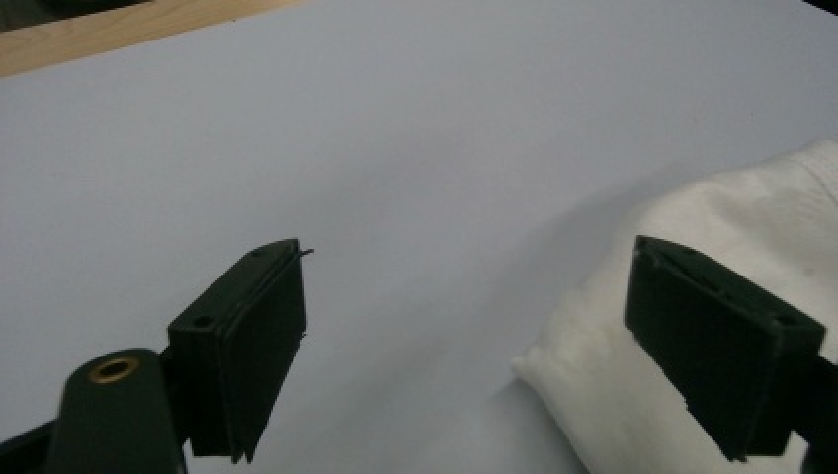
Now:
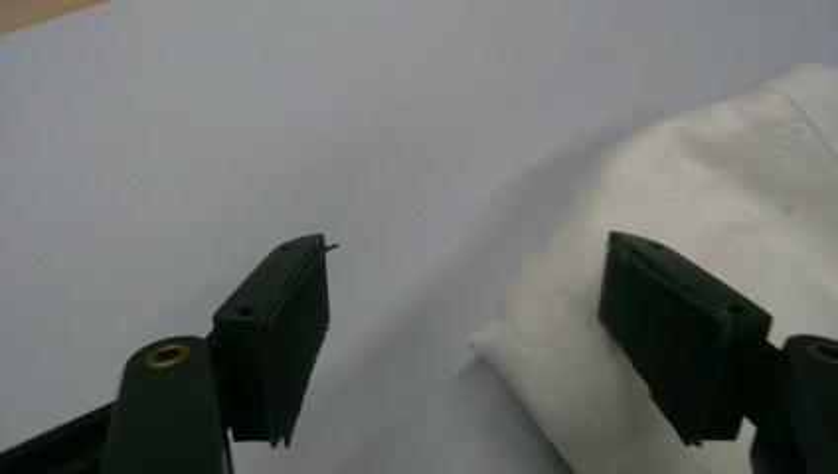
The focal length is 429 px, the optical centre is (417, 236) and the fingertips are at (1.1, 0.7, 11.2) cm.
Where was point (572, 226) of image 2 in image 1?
[610, 268]
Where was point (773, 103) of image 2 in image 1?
[797, 175]
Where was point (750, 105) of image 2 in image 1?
[776, 175]
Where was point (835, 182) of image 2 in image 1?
out of view
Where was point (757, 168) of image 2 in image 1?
[782, 232]
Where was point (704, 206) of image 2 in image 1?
[732, 261]
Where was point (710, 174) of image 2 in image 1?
[738, 233]
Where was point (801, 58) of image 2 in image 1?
[823, 136]
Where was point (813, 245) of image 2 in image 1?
[832, 307]
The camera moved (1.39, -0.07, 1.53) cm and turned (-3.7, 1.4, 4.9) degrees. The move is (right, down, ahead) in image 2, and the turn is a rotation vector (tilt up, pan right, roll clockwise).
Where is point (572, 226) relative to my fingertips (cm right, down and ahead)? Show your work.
In image 1: (610, 268)
Lens distortion: small
With the camera's turn undone = (610, 268) rotated by (3.7, -1.4, -4.9) degrees = (598, 224)
Disparity in x = 598 - 572 = 26 px
Pixels from centre = 598 - 417 = 181 px
Depth = (focal length * move right - pixels from centre * move ahead) / disparity = (429 * 1.39 - 181 * 1.53) / 26 = (596.31 - 276.93) / 26 = 319.38 / 26 = 12.3 cm
Right of the camera = (x - centre x) * depth / focal length = (572 - 417) * 12.3 / 429 = 4.4 cm
Down from the camera = (y - centre y) * depth / focal length = (226 - 236) * 12.3 / 429 = -0.3 cm
Offset = (right, down, depth) - fingertips = (4.4, -0.3, 12.3) - (1.1, 0.7, 11.2) = (3.3, -1.0, 1.1) cm
Is that point where the fingertips would close? maybe
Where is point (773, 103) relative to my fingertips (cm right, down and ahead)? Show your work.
In image 1: (797, 175)
Lens distortion: small
With the camera's turn undone = (797, 175) rotated by (3.7, -1.4, -4.9) degrees = (776, 116)
Disparity in y = 116 - 103 = 13 px
Pixels from centre = 116 - 236 = -120 px
Depth = (focal length * move down - pixels from centre * move ahead) / disparity = (429 * (-0.07) - (-120) * 1.53) / 13 = (-30.03 - (-183.6)) / 13 = 153.57 / 13 = 11.8 cm
Right of the camera = (x - centre x) * depth / focal length = (773 - 417) * 11.8 / 429 = 9.8 cm
Down from the camera = (y - centre y) * depth / focal length = (103 - 236) * 11.8 / 429 = -3.7 cm
Offset = (right, down, depth) - fingertips = (9.8, -3.7, 11.8) - (1.1, 0.7, 11.2) = (8.7, -4.4, 0.6) cm
Is that point where the fingertips would close? no
